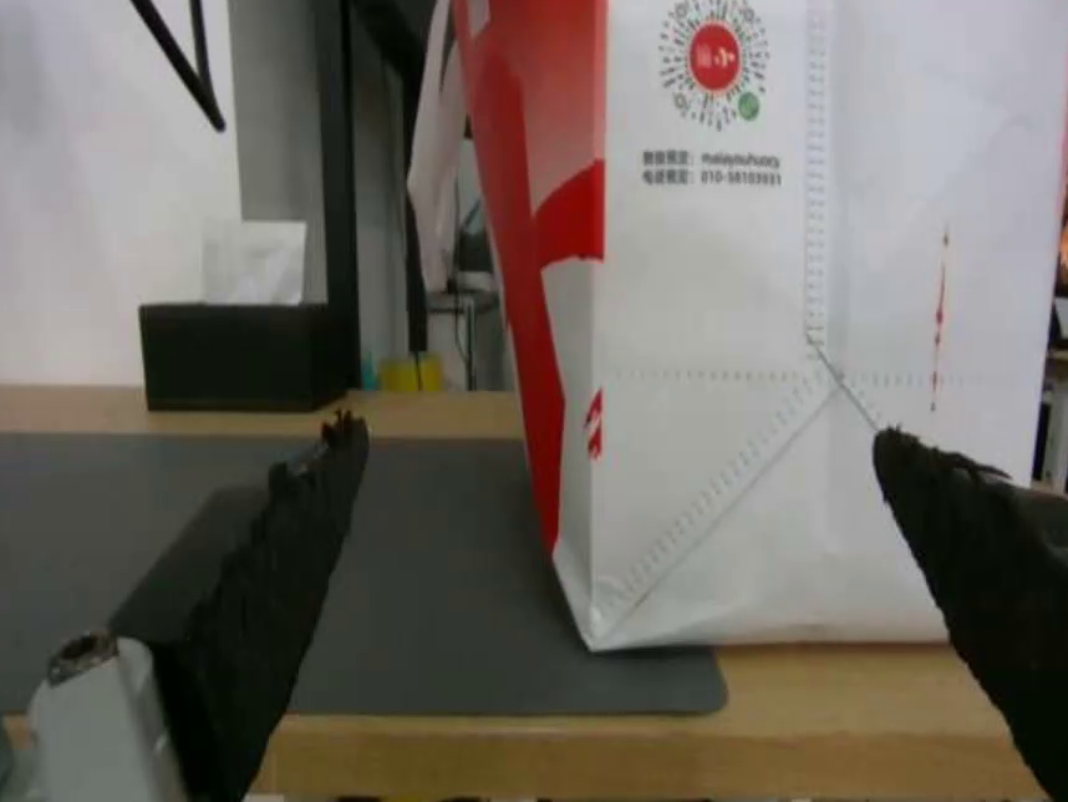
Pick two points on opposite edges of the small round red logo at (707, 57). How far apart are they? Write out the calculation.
Physical size ~ 2.2 cm
Edges: (688, 57), (741, 57)
Size in pixels = 741 - 688 = 53 px
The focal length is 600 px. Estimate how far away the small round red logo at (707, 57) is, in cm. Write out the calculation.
Depth = focal length * physical size / size in pixels = 600 * 2.2 / 53 = 24.9 cm
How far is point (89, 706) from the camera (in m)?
0.062
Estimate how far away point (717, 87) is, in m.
0.245
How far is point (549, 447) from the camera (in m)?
0.287
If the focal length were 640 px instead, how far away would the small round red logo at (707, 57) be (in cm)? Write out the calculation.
Depth = focal length * physical size / size in pixels = 640 * 2.2 / 53 = 26.6 cm
